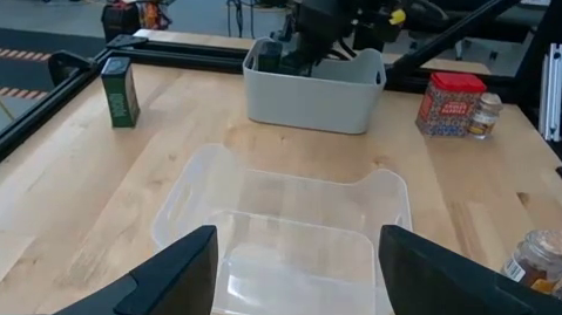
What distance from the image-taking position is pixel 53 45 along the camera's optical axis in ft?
9.461

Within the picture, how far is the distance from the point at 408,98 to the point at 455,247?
330 millimetres

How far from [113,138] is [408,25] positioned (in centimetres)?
72.0

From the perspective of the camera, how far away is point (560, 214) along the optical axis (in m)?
0.449

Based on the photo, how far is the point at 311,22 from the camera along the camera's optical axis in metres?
0.448

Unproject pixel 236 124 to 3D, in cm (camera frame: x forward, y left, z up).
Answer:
(55.5, 6.5, 4.7)

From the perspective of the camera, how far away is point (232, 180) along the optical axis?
1.479ft

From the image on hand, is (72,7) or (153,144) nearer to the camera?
(153,144)

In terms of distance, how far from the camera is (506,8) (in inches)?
23.80

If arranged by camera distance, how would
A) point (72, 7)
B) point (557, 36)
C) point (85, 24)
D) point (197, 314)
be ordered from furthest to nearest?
point (72, 7)
point (85, 24)
point (557, 36)
point (197, 314)

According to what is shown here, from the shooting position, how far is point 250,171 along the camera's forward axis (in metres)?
0.465

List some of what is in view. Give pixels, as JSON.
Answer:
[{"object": "clear tray", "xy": [282, 248]}]

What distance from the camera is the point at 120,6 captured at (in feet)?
7.993

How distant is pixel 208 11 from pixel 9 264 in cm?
348.2

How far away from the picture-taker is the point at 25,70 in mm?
2503

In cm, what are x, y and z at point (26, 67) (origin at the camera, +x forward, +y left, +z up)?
(253.8, 174.5, 61.9)

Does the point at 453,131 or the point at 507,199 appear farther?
the point at 453,131

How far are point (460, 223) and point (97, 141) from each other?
0.457 meters
